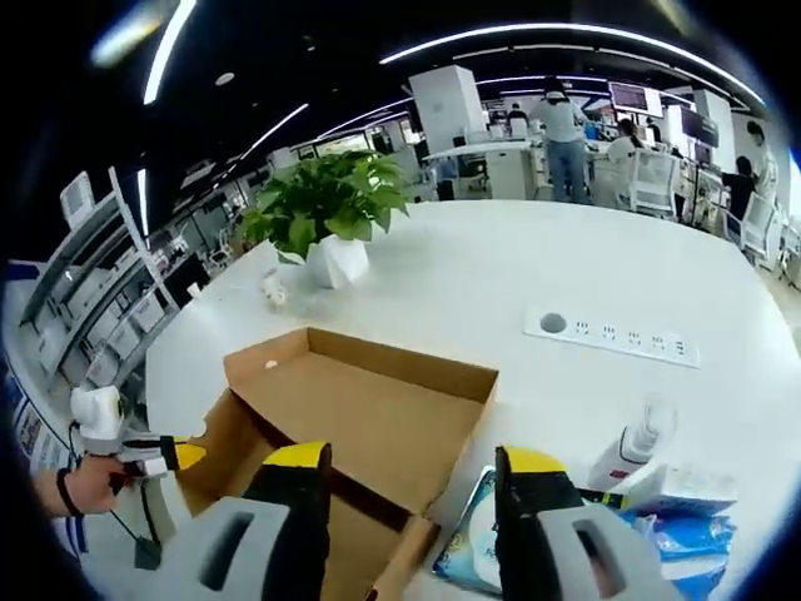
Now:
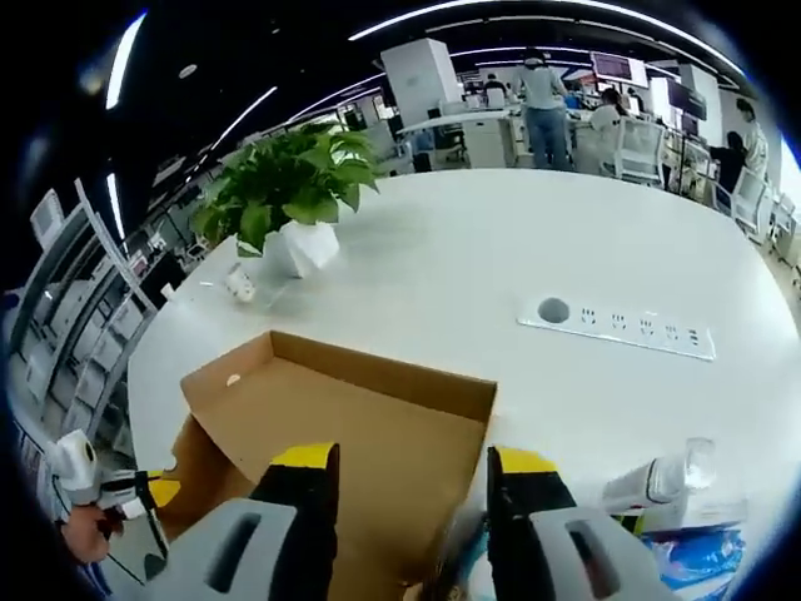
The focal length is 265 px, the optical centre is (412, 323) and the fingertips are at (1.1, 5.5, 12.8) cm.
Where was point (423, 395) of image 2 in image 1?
[431, 379]
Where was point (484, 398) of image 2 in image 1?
[486, 383]
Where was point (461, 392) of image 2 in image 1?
[464, 377]
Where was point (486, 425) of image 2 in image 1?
[484, 403]
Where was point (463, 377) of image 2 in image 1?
[467, 365]
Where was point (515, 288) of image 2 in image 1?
[521, 303]
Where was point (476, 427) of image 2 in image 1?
[476, 406]
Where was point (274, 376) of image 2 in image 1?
[307, 366]
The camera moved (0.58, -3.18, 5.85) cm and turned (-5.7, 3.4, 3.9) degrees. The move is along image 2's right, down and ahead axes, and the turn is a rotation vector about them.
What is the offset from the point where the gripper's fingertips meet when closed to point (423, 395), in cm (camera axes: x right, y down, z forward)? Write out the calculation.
In image 1: (431, 379)
Lens distortion: small
Corrected for the turn = (431, 379) rotated by (5.7, -3.4, -3.9) degrees = (418, 351)
Shift in y = 351 - 395 = -44 px
Pixels from centre = 351 - 323 = 28 px
Depth = (focal length * move down - pixels from centre * move ahead) / shift = (265 * (-3.18) - 28 * 5.85) / (-44) = (-842.7 - 163.8) / (-44) = -1006.5 / (-44) = 22.9 cm
Right of the camera ~ 1.0 cm
Down from the camera ~ 6.4 cm
From the fingertips = (right, down, depth) - fingertips = (1.0, 6.4, 22.9) - (1.1, 5.5, 12.8) = (-0.1, 0.9, 10.1) cm
Between the fingers? no
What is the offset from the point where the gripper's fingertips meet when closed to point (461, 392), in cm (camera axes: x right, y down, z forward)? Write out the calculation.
In image 1: (464, 377)
Lens distortion: small
Corrected for the turn = (464, 377) rotated by (5.7, -3.4, -3.9) degrees = (450, 347)
Shift in y = 347 - 392 = -45 px
Pixels from centre = 347 - 323 = 24 px
Depth = (focal length * move down - pixels from centre * move ahead) / shift = (265 * (-3.18) - 24 * 5.85) / (-45) = (-842.7 - 140.4) / (-45) = -983.1 / (-45) = 21.8 cm
Right of the camera ~ 4.1 cm
Down from the camera ~ 5.9 cm
From the fingertips = (right, down, depth) - fingertips = (4.1, 5.9, 21.8) - (1.1, 5.5, 12.8) = (3.0, 0.4, 9.0) cm
Between the fingers? no
